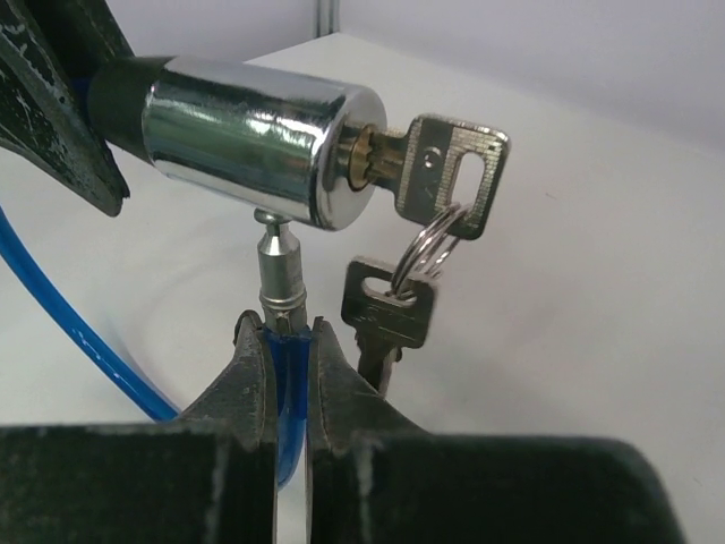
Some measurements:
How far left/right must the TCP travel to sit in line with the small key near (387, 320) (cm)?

It comes to 1.9 cm right.

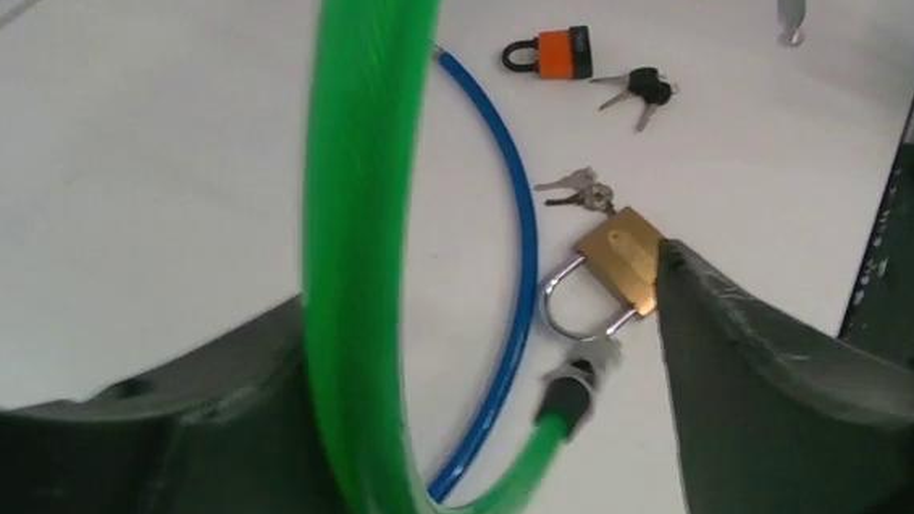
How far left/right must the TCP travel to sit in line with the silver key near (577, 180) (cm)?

It comes to 3.6 cm right.

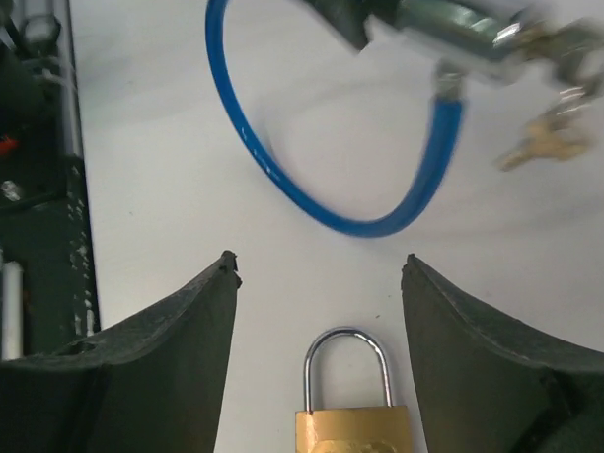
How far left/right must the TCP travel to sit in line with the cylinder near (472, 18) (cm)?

It comes to 4.4 cm right.

